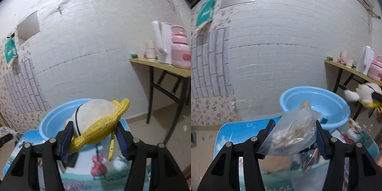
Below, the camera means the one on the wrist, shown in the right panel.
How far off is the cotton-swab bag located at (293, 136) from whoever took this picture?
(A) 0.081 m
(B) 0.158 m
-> (A) 0.081 m
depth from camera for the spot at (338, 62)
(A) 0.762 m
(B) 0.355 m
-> (A) 0.762 m
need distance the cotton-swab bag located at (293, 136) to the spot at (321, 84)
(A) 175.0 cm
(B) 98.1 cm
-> (B) 98.1 cm
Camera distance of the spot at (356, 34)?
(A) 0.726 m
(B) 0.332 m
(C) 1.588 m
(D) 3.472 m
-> (A) 0.726 m
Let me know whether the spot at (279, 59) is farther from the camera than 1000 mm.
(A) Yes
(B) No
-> (B) No
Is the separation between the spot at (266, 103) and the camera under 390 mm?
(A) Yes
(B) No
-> (B) No
